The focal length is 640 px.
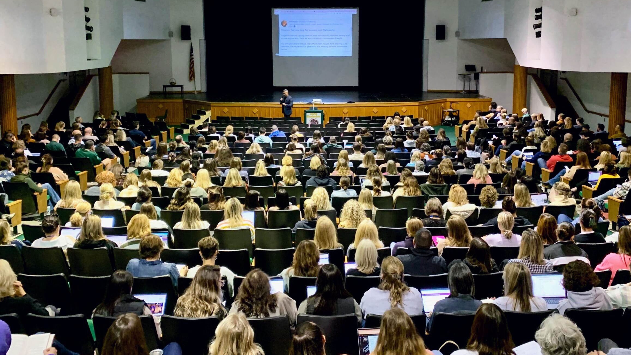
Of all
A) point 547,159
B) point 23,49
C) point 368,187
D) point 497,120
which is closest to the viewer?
point 368,187

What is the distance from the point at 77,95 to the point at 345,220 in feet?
47.9

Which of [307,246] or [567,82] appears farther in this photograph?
[567,82]

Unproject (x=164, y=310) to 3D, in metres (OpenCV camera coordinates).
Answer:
(-1.11, 0.99, 4.77)

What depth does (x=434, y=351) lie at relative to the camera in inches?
161

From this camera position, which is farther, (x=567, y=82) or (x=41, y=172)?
(x=567, y=82)

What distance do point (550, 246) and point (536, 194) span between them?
2.48m

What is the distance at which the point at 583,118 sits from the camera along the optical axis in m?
19.6

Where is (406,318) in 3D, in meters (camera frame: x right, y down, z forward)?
(0.48, 0.75, 3.39)

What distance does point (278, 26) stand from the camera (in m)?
23.4

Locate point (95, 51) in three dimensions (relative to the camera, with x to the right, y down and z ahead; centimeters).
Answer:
(-582, -332, 1704)

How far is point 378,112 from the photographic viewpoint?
19899 mm

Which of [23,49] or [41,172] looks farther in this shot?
[23,49]

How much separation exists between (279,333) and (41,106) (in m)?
16.0

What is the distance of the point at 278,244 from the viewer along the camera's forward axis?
6467 mm

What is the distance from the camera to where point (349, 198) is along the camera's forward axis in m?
8.06

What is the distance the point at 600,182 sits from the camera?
9.00m

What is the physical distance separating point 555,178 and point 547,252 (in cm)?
518

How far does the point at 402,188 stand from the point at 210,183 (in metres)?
2.58

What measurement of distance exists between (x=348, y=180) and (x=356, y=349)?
13.1ft

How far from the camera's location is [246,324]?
11.2 ft

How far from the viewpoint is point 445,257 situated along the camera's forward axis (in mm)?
5751

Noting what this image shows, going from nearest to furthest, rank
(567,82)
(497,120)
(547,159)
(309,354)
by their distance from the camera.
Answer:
(309,354)
(547,159)
(497,120)
(567,82)
